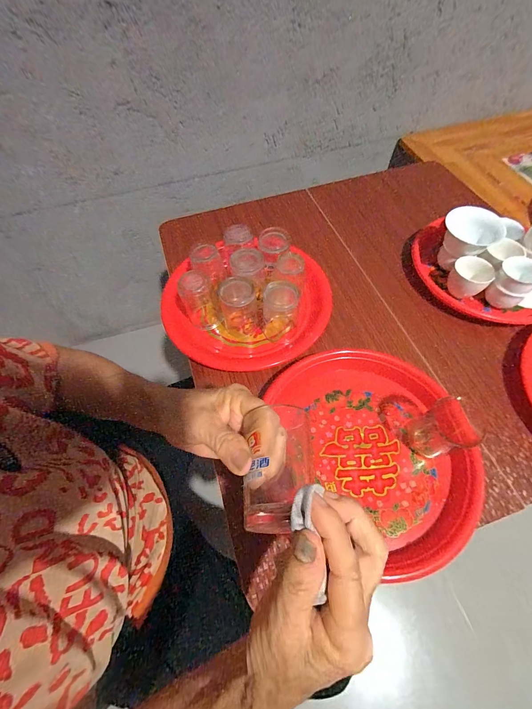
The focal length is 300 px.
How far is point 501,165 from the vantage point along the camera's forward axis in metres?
0.749

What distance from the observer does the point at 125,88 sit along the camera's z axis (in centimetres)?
58.2

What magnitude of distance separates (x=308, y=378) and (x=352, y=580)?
26.1 centimetres

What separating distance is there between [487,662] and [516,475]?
776mm

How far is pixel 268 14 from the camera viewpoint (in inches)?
22.15

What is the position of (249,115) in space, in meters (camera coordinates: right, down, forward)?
(-0.037, -0.541, 0.686)

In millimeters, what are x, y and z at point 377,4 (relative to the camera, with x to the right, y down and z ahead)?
(221, -694, 601)

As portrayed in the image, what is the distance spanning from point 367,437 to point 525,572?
0.959 m

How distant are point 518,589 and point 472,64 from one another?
1374mm

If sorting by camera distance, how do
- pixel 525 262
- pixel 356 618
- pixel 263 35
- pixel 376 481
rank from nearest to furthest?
pixel 356 618 → pixel 376 481 → pixel 525 262 → pixel 263 35

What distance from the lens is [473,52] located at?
2.347 ft

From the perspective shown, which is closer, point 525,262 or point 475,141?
point 525,262

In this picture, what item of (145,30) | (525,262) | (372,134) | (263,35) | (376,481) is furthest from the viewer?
(372,134)

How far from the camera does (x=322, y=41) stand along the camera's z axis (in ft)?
2.037

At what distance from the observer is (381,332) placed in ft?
1.586

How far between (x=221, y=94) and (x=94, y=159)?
30.2 cm

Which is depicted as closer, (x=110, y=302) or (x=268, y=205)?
(x=268, y=205)

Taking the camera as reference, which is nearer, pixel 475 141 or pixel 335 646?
pixel 335 646

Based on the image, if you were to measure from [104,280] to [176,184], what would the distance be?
0.368 meters

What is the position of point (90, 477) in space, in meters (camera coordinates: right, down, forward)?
(-0.175, 0.123, 0.302)

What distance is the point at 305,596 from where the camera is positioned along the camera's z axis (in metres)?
0.168

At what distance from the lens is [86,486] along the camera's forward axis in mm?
293

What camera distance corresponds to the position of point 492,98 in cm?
81.5
